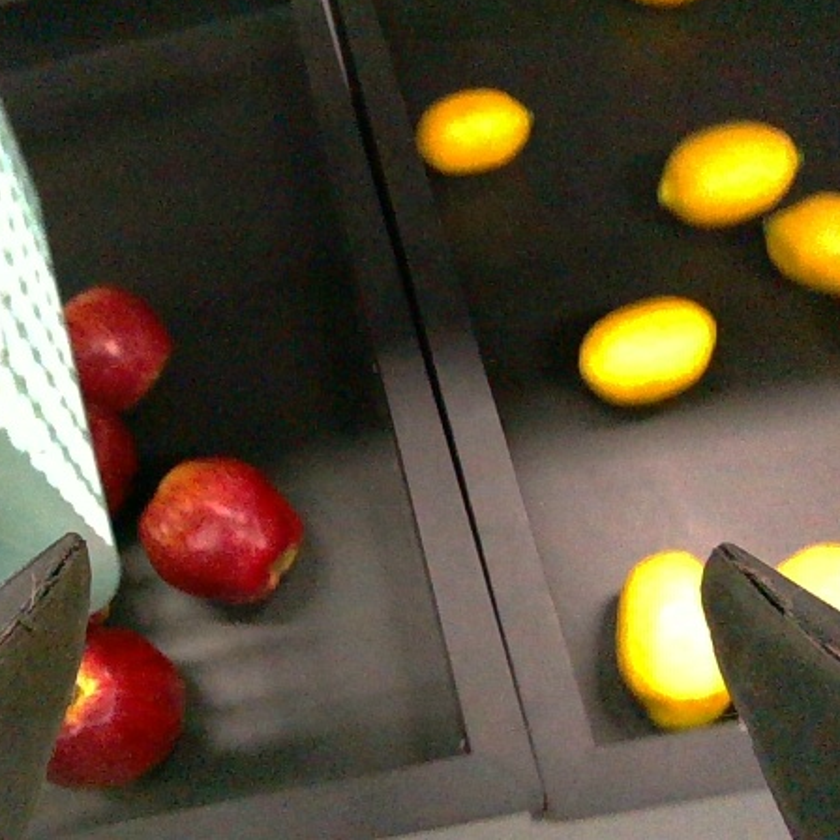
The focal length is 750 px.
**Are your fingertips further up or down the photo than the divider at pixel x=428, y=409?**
Down.

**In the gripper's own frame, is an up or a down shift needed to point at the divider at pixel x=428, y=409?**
Down.

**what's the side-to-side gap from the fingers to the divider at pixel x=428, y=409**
Right by 41 mm.

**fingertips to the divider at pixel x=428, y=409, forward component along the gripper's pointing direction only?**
Roughly 268 mm.

